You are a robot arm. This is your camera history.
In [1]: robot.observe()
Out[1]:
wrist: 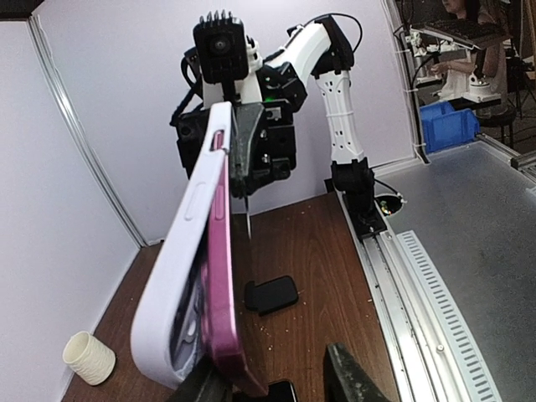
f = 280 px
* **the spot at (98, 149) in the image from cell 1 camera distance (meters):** 0.82
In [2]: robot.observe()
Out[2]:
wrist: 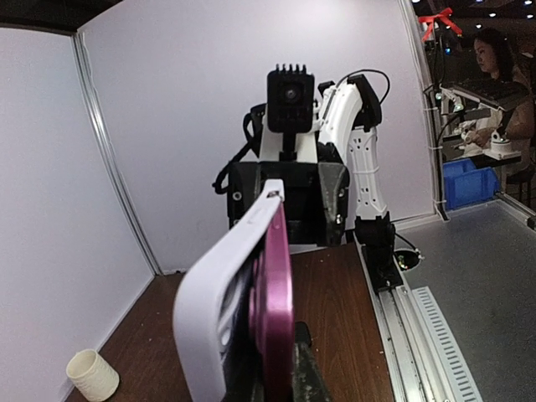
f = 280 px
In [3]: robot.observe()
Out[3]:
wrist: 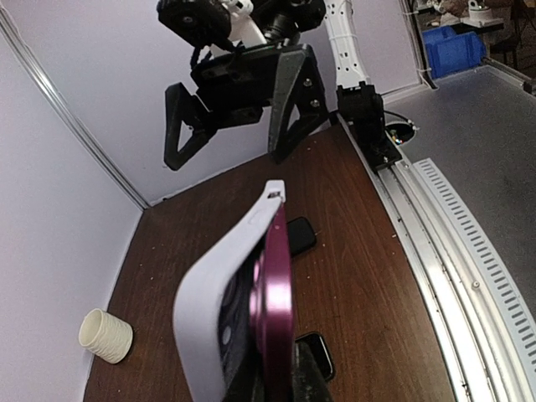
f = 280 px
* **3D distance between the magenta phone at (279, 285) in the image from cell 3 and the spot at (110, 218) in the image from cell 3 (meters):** 0.89
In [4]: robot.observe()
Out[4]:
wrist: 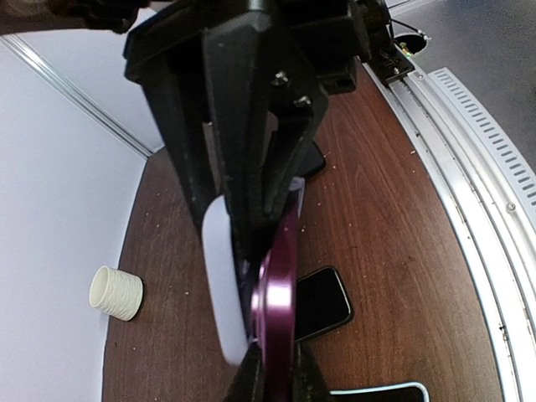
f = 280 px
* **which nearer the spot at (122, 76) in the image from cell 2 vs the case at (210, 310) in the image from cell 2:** case at (210, 310) in the image from cell 2
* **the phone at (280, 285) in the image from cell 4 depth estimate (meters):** 0.07
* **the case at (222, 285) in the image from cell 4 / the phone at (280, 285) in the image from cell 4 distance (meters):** 0.04
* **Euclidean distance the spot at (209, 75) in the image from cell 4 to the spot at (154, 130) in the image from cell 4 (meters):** 0.90
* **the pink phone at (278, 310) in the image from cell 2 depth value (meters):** 0.06
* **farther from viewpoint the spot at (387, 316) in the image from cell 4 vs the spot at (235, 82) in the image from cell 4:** spot at (387, 316) in the image from cell 4
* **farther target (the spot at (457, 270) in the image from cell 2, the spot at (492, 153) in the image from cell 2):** spot at (492, 153) in the image from cell 2
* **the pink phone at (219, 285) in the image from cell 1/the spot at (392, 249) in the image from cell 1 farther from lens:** spot at (392, 249) in the image from cell 1
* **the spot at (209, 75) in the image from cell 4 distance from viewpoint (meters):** 0.08
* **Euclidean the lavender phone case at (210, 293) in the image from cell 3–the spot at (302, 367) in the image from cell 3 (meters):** 0.04
